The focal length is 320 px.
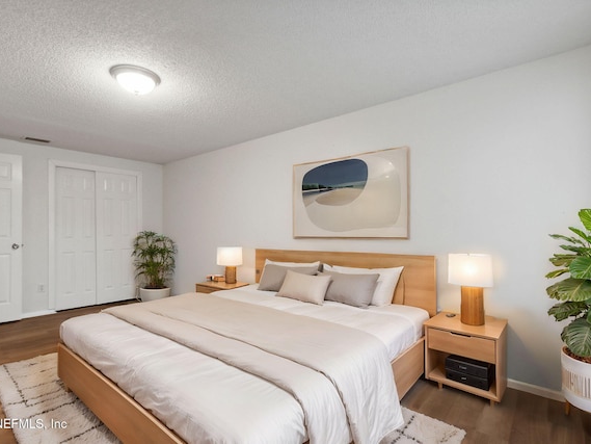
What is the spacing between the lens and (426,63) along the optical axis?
246 centimetres

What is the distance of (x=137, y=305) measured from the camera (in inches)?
107

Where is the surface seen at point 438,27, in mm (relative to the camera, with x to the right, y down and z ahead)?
(899, -1224, 2021)

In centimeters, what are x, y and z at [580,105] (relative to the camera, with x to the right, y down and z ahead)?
(202, -83, 232)

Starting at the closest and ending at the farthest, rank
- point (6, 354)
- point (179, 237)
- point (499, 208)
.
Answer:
point (499, 208) < point (6, 354) < point (179, 237)

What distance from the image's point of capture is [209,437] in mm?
1160

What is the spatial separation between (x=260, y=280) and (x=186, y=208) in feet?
7.78

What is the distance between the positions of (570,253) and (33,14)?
3.78 m

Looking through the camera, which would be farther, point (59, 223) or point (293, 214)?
point (59, 223)

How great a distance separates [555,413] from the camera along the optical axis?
2198mm

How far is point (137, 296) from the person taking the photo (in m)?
5.62

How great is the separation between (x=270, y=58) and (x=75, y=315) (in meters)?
4.46

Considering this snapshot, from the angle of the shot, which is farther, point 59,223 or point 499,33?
point 59,223

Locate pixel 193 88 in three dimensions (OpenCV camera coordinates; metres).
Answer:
(-0.91, -1.18, 2.78)

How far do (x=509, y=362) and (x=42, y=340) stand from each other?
4.67m

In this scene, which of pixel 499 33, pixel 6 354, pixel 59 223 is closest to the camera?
pixel 499 33

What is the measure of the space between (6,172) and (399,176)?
496 cm

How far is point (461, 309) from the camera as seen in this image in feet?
8.25

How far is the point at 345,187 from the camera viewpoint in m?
3.46

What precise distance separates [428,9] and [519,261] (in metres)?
1.94

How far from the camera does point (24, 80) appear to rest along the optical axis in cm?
254

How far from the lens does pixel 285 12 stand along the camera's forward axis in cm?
184

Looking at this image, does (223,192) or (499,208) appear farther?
(223,192)
